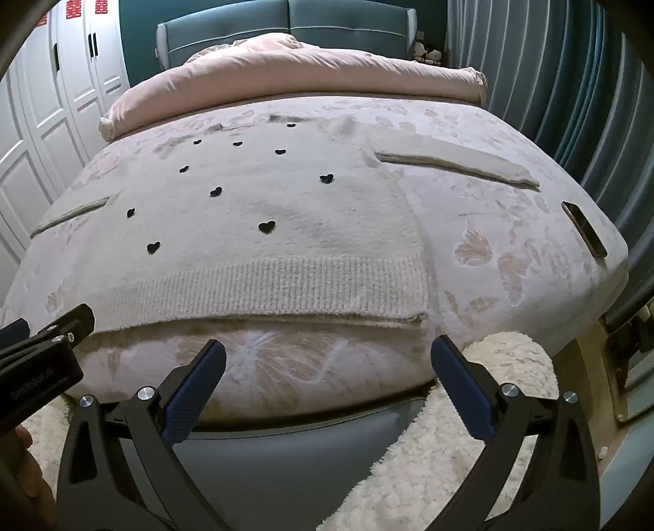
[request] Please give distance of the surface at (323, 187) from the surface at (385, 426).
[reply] I get 297mm.
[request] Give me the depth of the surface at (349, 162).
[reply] It's about 379mm away.
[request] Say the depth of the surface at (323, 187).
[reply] It's roughly 333mm from the lens.
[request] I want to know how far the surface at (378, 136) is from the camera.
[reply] Close to 472mm.
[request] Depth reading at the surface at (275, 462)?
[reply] Close to 172mm.
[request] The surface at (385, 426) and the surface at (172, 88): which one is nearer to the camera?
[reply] Going with the surface at (385, 426).
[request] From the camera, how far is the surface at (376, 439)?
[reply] 188mm.
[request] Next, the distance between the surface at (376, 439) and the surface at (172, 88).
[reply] I get 1099mm.
